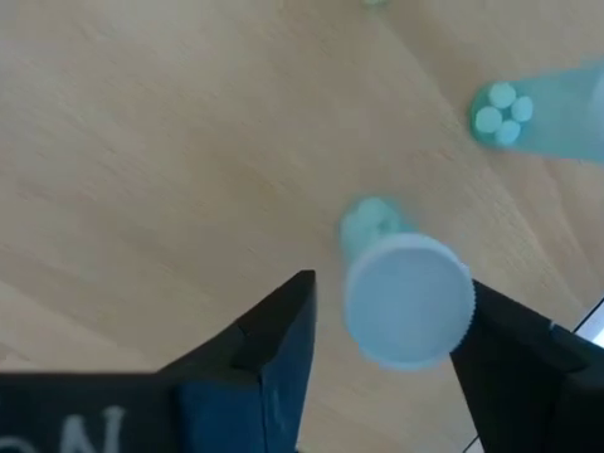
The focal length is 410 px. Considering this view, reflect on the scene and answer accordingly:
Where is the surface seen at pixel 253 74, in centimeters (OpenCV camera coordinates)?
(-1.4, -4.4, 12.1)

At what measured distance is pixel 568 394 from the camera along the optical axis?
54mm

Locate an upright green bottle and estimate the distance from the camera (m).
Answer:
(404,302), 0.073 m

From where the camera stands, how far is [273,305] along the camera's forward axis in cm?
8.5

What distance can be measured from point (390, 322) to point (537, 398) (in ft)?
0.086

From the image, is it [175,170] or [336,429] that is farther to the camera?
[336,429]

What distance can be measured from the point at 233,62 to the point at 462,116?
2.96 inches

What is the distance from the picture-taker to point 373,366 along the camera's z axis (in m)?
0.148

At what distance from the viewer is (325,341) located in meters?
0.143

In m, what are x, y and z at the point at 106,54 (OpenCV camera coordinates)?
(-0.053, -0.047, 0.115)

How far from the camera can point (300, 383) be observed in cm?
8.9

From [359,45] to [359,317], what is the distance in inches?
3.42

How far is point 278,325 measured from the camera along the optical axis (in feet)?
0.246

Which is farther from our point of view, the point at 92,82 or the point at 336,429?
the point at 336,429

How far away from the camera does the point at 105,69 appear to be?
11.6 cm

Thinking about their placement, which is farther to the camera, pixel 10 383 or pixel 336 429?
pixel 336 429

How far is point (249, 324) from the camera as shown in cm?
7.5

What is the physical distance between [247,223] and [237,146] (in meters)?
0.024
